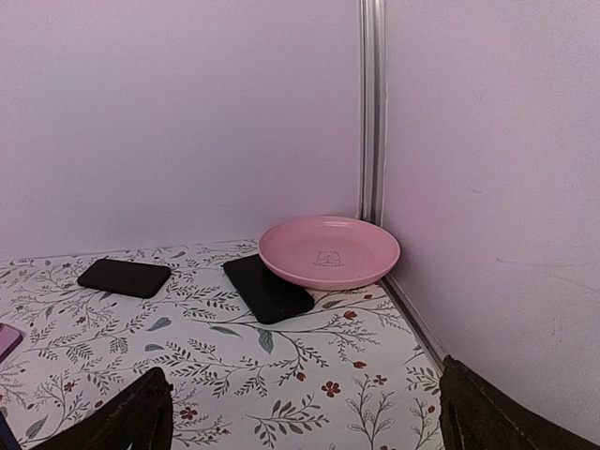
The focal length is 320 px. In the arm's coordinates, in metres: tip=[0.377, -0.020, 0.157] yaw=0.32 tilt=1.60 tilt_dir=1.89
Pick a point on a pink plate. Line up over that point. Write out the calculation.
Pink plate: at (328, 251)
Spot straight below the gripper: below the image
Offset right in the image ≈ 0.033 m
Offset up in the image ≈ 0.346 m
Image right, in the arm's axes = (cos(yaw), sin(yaw)) = (cos(0.32), sin(0.32)) = (0.949, 0.315)
Image up, in the arm's axes = (-sin(yaw), cos(yaw)) = (-0.315, 0.949)
Move = offset right × image right + offset up × image up = 0.033 × (0.949, 0.315) + 0.346 × (-0.315, 0.949) = (-0.078, 0.339) m
Target = tip + move = (0.377, -0.020) + (-0.078, 0.339) = (0.299, 0.319) m
Length of the move = √((-0.078)² + 0.339²) = 0.348 m
Lined up already (within 0.02 m)? 0.348 ≥ 0.02, so no
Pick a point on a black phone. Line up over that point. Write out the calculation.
Black phone: at (267, 292)
Spot straight below the gripper: below the image
Offset right in the image ≈ -0.049 m
Offset up in the image ≈ 0.255 m
Image right, in the arm's axes = (cos(yaw), sin(yaw)) = (cos(0.32), sin(0.32)) = (0.949, 0.315)
Image up, in the arm's axes = (-sin(yaw), cos(yaw)) = (-0.315, 0.949)
Move = offset right × image right + offset up × image up = -0.049 × (0.949, 0.315) + 0.255 × (-0.315, 0.949) = (-0.127, 0.227) m
Target = tip + move = (0.377, -0.020) + (-0.127, 0.227) = (0.250, 0.207) m
Length of the move = √((-0.127)² + 0.227²) = 0.260 m
Lined up already (within 0.02 m)? 0.260 ≥ 0.02, so no
